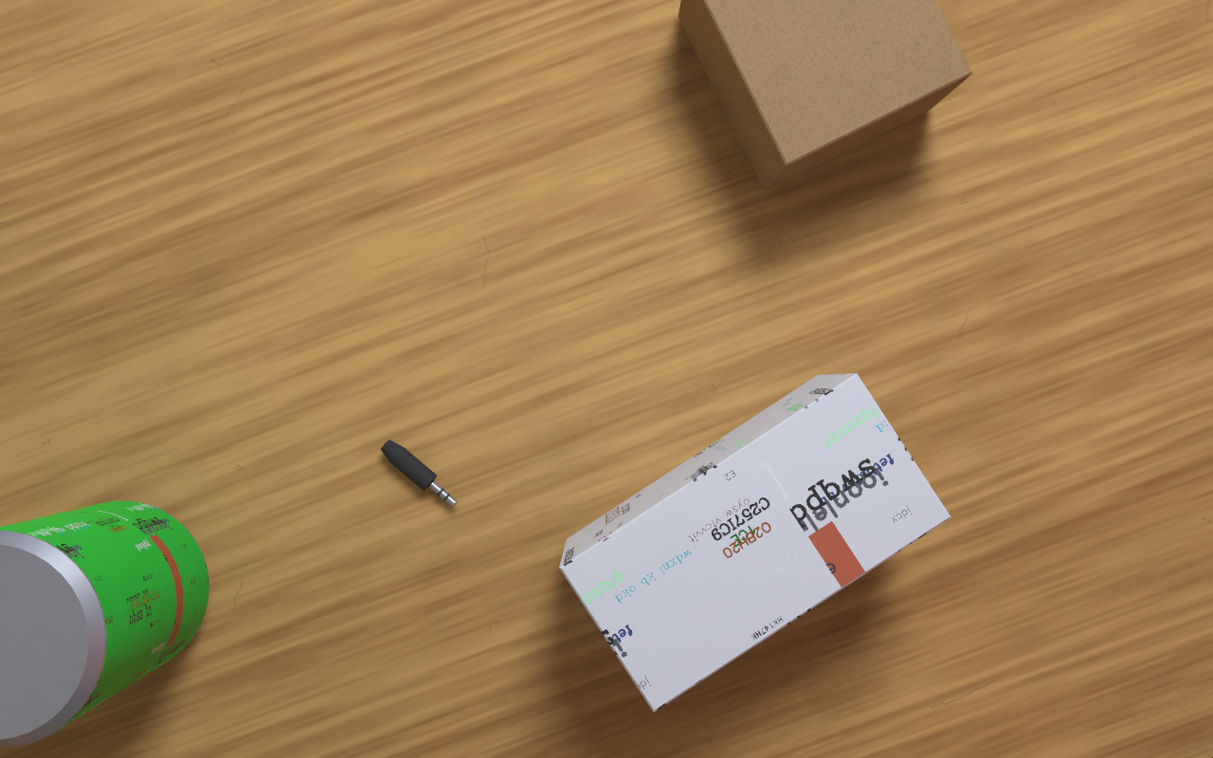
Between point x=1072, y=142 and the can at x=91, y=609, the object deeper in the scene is point x=1072, y=142.
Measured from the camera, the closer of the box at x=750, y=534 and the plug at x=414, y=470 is the box.
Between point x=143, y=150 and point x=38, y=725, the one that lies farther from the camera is point x=143, y=150.
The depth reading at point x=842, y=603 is four hundred ninety-six millimetres.
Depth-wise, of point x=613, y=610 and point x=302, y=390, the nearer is point x=613, y=610.
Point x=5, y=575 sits three hundred eighty-six millimetres from the camera.
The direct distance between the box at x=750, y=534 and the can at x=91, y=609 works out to two hundred twenty-nine millimetres.
